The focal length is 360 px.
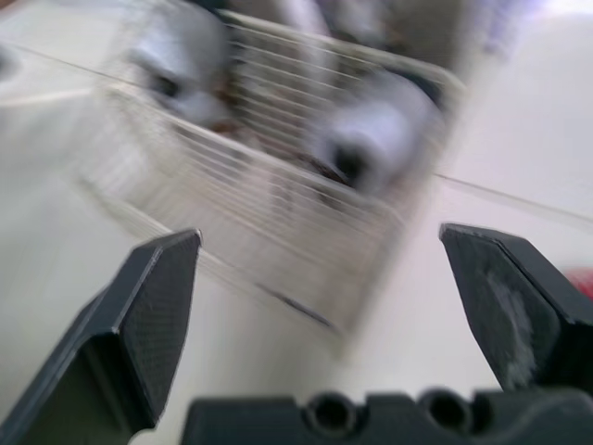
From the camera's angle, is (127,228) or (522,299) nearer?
(522,299)

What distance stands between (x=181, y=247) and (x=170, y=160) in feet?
1.173

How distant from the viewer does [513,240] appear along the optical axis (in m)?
0.077

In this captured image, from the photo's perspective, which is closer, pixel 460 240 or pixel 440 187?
pixel 460 240

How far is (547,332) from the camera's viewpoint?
61mm

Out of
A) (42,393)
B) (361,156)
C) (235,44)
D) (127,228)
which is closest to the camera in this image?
(42,393)

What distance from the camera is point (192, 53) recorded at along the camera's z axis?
24.5 cm

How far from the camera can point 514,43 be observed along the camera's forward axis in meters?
0.486

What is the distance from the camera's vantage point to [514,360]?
0.070m

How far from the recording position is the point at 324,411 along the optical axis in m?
0.051

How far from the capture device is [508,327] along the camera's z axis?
2.82 inches

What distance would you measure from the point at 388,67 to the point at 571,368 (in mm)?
182

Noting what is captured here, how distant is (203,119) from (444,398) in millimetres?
269

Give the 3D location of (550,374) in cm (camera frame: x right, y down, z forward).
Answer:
(4.5, 2.7, 6.1)

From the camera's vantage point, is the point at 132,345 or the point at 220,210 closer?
the point at 132,345

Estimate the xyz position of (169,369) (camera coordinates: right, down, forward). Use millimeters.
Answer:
(-27, 32, 77)

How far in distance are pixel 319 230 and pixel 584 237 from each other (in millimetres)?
250

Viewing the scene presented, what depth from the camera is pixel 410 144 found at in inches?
7.63

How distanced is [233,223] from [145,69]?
0.167 m

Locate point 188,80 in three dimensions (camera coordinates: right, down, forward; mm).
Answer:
(-74, -99, 248)

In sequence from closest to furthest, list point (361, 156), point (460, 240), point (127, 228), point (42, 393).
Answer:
point (42, 393), point (460, 240), point (361, 156), point (127, 228)

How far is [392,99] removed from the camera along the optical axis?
0.183 meters

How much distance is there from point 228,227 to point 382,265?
15.7cm
